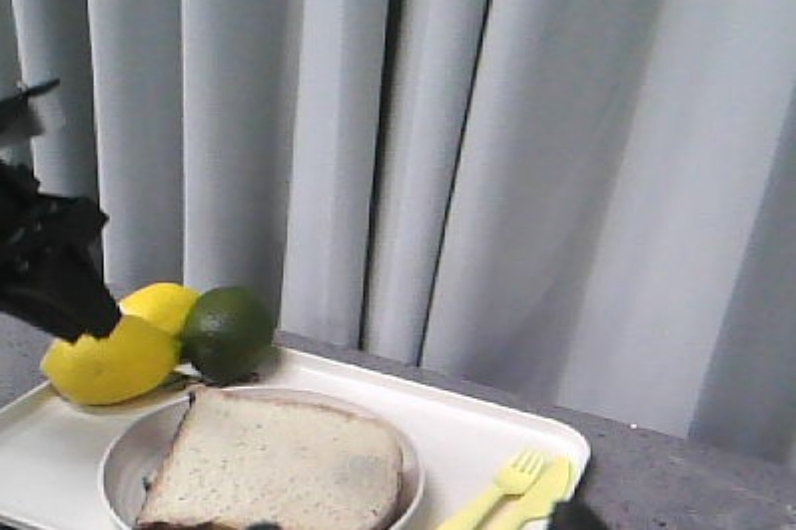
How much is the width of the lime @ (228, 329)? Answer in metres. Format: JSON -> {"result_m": 0.071}
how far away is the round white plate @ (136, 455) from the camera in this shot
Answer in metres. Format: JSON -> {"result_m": 0.618}
